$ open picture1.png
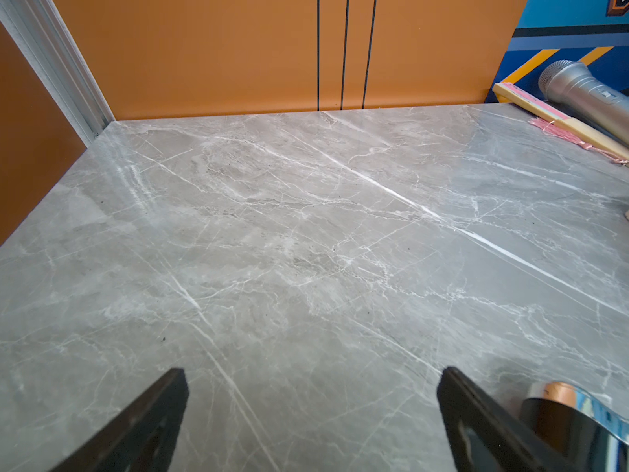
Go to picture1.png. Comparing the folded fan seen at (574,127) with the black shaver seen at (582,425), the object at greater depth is the folded fan.
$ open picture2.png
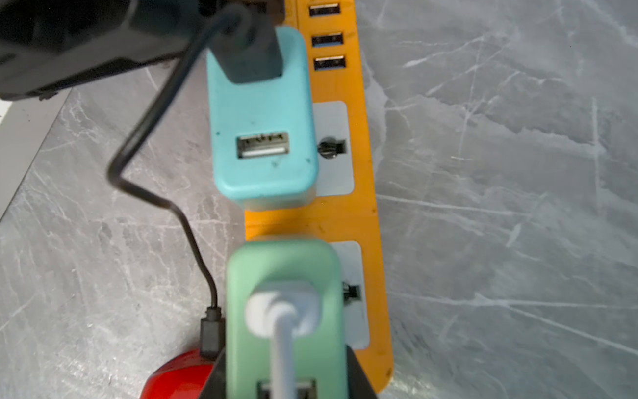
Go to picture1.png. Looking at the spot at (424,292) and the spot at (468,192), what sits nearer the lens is the spot at (424,292).
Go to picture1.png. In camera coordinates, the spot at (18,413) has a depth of 15.0 centimeters.
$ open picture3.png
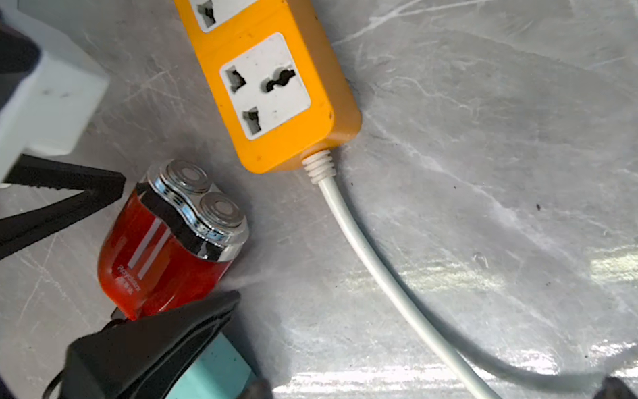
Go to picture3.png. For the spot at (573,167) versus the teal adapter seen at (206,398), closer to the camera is the spot at (573,167).
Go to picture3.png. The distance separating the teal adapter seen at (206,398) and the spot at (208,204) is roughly 8.1 centimeters.
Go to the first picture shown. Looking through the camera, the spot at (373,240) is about 22.6 centimeters away.
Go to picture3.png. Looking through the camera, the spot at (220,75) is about 21.5 centimeters away.
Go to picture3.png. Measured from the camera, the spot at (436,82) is 20.2 centimeters away.
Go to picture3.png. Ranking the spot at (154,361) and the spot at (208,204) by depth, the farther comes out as the spot at (208,204).
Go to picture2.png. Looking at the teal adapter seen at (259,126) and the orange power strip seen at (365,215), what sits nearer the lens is the teal adapter.
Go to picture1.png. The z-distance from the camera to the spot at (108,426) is 6.8 centimeters.
